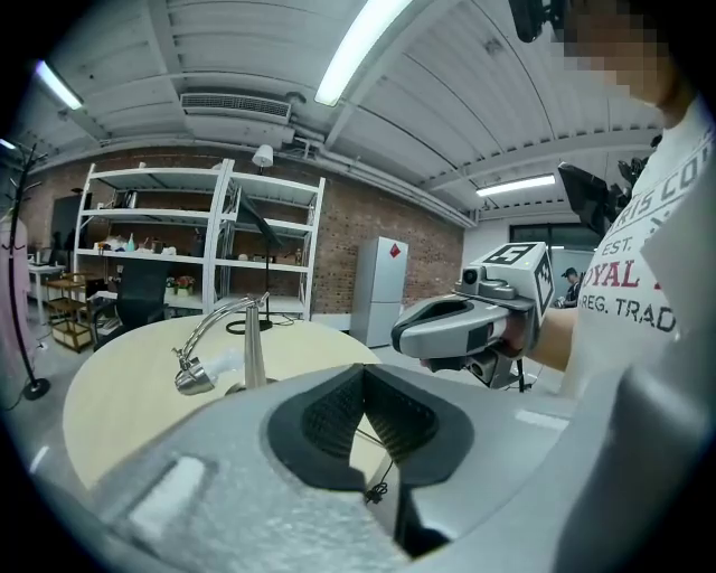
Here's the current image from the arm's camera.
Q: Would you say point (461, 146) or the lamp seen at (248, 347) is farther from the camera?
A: point (461, 146)
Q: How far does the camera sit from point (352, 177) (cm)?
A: 234 centimeters
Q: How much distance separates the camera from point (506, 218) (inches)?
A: 116 inches
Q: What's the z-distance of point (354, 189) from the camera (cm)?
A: 240 centimeters
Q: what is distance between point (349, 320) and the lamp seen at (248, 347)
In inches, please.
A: 94 inches
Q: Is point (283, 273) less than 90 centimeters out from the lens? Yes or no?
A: no
